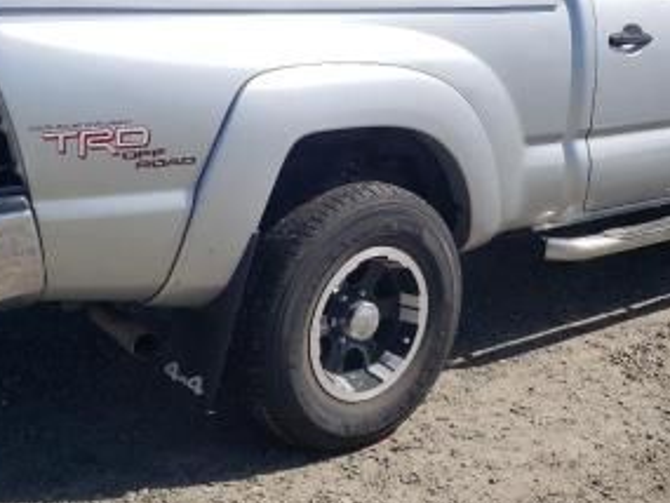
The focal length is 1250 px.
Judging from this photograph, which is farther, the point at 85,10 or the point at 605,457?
the point at 605,457

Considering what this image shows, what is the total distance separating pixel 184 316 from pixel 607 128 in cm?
187

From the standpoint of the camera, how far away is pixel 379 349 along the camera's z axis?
13.8ft

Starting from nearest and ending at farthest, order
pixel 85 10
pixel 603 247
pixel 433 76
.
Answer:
pixel 85 10, pixel 433 76, pixel 603 247

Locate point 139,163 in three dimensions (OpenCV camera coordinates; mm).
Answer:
(-521, -236, 3345)

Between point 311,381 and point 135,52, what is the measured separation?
121cm

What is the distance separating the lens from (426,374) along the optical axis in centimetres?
425

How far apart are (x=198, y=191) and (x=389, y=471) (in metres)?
1.18

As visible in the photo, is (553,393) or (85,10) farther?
(553,393)

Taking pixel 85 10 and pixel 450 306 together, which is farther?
pixel 450 306

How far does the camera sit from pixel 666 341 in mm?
5337

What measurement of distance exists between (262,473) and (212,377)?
0.41 metres

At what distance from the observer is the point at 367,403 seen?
4.10 m

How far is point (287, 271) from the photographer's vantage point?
3730mm

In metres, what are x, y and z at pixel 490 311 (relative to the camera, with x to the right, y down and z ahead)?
(0.69, 0.27, 5.58)

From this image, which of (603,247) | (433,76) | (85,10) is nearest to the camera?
(85,10)

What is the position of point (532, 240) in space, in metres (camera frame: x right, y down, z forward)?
(0.78, -0.04, 4.95)

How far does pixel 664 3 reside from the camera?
4.90 metres

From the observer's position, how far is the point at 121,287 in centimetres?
350

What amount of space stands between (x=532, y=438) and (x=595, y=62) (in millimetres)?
1401

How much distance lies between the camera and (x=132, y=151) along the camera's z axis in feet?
10.9

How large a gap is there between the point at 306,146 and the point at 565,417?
145cm

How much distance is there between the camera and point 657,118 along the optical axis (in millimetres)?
4993
